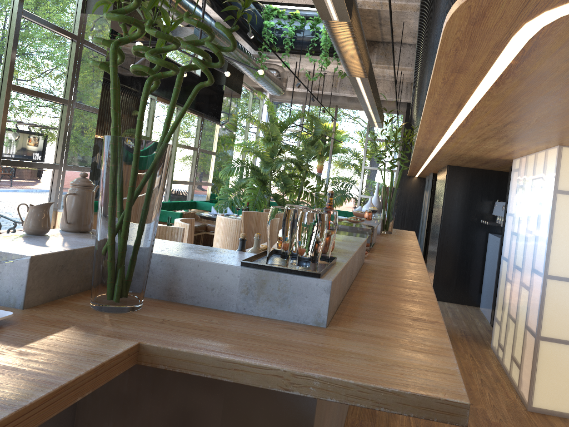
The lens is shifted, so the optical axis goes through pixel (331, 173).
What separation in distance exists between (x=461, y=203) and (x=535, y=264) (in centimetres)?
336

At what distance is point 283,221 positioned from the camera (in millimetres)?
1671

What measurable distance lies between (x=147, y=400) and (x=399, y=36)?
338 inches

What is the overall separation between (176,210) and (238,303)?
8490 millimetres

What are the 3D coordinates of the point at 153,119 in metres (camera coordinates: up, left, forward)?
(0.91, 2.98, 8.26)

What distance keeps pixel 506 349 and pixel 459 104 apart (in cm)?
295

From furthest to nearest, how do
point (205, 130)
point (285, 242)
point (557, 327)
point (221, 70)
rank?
point (205, 130)
point (221, 70)
point (557, 327)
point (285, 242)

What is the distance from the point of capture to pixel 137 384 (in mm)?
1668

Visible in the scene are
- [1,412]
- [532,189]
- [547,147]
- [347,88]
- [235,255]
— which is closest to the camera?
[1,412]

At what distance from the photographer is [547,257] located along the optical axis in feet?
12.3

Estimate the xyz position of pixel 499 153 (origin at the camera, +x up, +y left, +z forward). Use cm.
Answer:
(21, -165, 486)

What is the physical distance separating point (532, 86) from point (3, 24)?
5.39 m

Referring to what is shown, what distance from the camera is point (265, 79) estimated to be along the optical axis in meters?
10.7

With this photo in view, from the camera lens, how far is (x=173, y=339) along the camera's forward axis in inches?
51.3

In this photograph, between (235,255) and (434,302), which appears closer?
(235,255)

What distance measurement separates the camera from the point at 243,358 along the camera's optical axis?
4.04 ft

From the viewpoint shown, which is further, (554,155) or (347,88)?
(347,88)

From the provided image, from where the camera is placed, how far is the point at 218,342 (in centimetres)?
132

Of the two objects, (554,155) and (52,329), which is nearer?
(52,329)

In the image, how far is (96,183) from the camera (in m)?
6.32

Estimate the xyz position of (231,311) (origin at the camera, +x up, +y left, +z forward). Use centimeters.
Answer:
(-46, 33, 163)

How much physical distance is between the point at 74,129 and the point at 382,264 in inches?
191

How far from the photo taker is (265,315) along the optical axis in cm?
161
